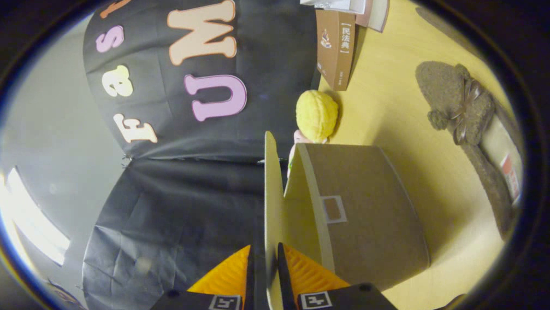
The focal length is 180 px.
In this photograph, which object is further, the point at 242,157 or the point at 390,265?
the point at 242,157

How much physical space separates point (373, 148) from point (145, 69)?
40.80 inches

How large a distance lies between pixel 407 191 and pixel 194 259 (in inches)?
32.88

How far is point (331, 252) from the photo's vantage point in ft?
0.490

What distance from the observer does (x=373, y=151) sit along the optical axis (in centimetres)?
29.6

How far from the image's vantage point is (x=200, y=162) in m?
1.113

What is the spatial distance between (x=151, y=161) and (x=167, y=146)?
8.18 inches

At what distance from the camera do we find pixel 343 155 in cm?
27.2

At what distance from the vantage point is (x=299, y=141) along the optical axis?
2.231 feet

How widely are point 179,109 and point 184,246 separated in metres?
0.824

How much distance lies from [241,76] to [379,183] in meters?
0.774

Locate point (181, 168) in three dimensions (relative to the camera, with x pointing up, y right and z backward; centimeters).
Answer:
(-8.8, -61.1, -106.1)

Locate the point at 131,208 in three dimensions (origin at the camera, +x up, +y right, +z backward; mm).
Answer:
(-333, -861, -777)

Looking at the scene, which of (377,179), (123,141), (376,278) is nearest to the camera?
(376,278)

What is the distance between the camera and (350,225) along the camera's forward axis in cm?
17.6

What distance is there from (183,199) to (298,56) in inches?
39.91

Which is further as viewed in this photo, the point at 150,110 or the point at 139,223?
the point at 150,110

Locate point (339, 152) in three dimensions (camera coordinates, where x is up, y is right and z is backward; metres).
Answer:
(0.007, 0.104, -0.277)

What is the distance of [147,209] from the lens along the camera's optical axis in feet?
2.584

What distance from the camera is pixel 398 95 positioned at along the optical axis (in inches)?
9.98

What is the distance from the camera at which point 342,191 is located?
0.214 meters

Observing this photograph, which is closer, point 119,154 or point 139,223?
point 139,223

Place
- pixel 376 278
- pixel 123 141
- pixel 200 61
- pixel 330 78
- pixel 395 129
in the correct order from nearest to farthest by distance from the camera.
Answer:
1. pixel 376 278
2. pixel 395 129
3. pixel 330 78
4. pixel 200 61
5. pixel 123 141
